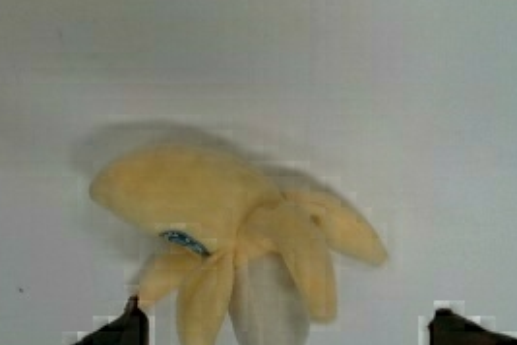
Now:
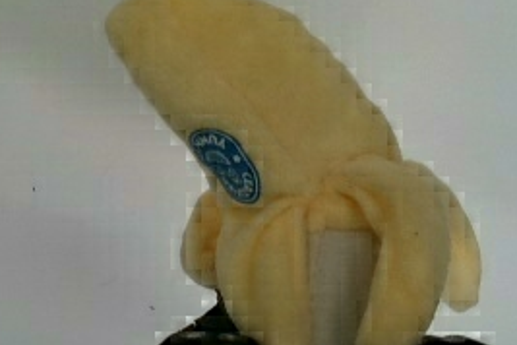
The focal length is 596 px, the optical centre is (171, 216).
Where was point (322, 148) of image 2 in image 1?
moved
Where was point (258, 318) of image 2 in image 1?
moved
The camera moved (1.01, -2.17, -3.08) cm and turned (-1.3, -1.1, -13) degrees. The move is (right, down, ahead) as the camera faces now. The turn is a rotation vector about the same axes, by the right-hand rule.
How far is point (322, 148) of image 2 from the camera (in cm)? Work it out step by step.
In image 1: it moved, so can't triangulate
Depth by eye ~ 13.6 cm
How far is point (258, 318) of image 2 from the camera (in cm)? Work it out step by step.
In image 1: it moved, so can't triangulate
Depth by eye ~ 13.6 cm
